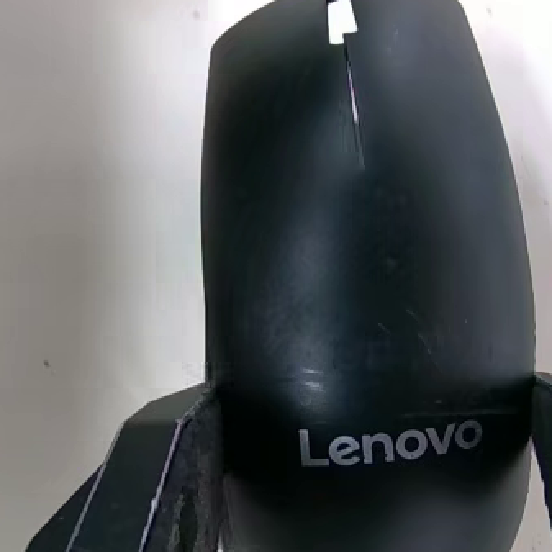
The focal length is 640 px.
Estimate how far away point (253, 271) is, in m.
0.097
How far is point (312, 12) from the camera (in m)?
0.103
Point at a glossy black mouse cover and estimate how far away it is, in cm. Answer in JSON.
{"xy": [369, 279], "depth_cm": 9.1}
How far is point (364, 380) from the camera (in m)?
0.088
